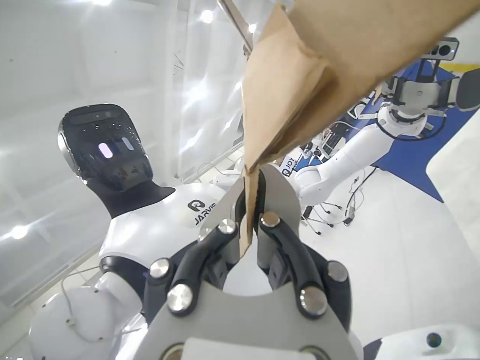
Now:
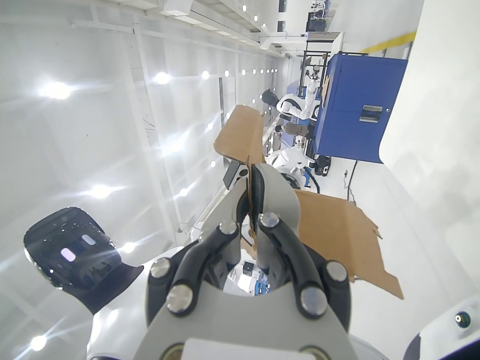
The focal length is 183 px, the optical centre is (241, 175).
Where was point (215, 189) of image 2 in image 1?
[222, 150]
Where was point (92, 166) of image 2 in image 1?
[111, 84]
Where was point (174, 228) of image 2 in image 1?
[172, 172]
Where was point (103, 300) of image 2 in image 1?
[127, 207]
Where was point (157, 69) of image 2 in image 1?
[205, 4]
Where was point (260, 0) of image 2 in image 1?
out of view
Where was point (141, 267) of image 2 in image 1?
[171, 189]
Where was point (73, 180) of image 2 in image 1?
[89, 93]
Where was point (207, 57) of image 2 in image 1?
[260, 9]
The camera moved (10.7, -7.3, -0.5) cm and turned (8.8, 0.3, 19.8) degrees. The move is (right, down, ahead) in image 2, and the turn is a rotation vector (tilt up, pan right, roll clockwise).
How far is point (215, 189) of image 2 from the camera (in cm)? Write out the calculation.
Same point in image 1: (222, 150)
Lens distortion: small
With the camera's turn undone = (222, 150) rotated by (-8.8, -0.3, -19.8) degrees = (219, 186)
Parallax in x = 219 - 215 = 4 px, too small to triangulate
Depth by eye: about 650.7 cm
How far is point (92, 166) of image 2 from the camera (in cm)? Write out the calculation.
Same point in image 1: (111, 84)
Lens distortion: too large to triangulate
Depth by eye: about 322.2 cm
